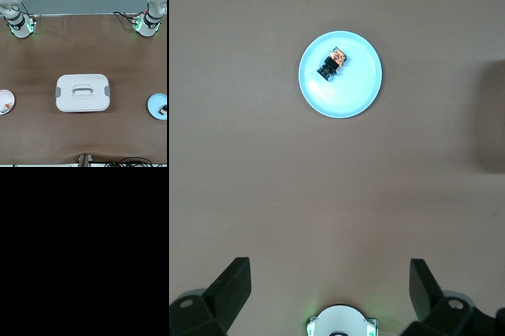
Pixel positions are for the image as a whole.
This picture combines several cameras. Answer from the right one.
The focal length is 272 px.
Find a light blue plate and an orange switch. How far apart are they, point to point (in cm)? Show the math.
Light blue plate: pixel (354, 94), depth: about 62.2 cm
Orange switch: pixel (332, 62), depth: about 58.7 cm
Gap across the image: about 7.8 cm
Depth gap = 62.2 - 58.7 = 3.5 cm
Straight-line distance = sqrt(gap across the image^2 + depth gap^2) = sqrt(7.8^2 + 3.5^2) = 8.5 cm
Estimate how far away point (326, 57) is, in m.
0.605
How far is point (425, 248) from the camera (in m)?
0.693
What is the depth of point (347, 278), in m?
0.718
